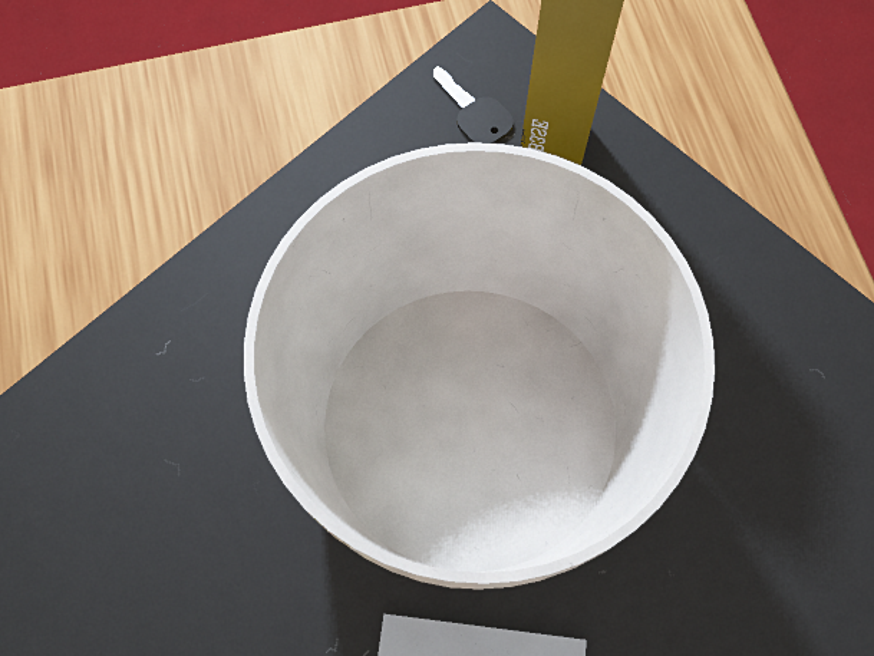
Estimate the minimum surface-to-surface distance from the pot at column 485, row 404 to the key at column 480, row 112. About 75 mm
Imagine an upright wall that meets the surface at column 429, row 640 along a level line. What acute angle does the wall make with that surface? About 90°
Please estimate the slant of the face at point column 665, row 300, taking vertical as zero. About 5°
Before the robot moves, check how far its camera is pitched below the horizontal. About 68°
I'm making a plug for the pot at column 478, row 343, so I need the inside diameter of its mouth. About 154 mm
